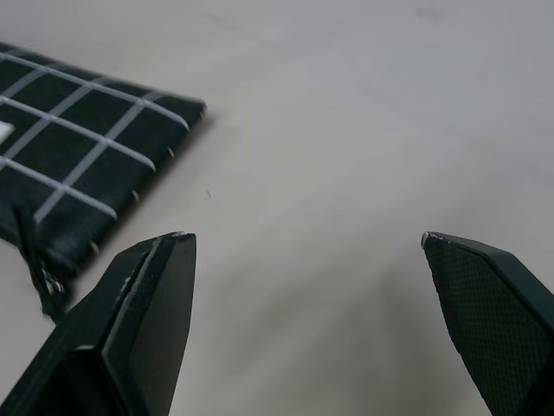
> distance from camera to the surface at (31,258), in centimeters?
15.1 centimeters
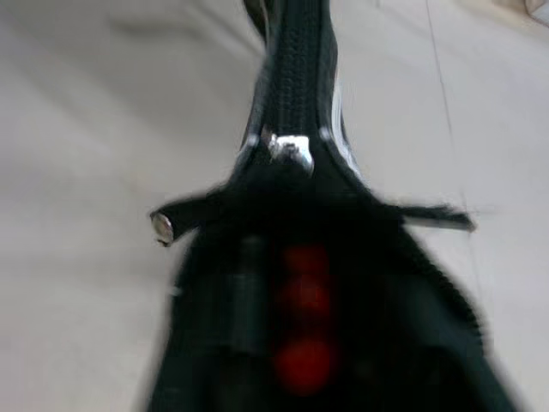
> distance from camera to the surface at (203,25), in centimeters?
22.3 centimeters
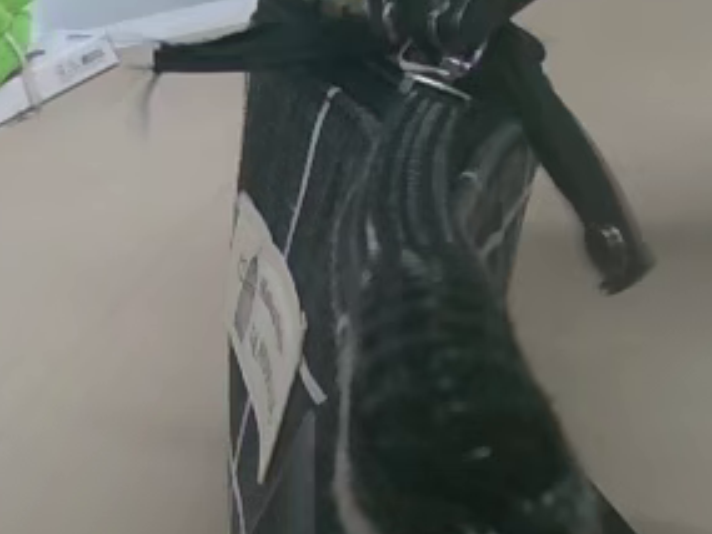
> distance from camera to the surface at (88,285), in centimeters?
39.4 centimeters
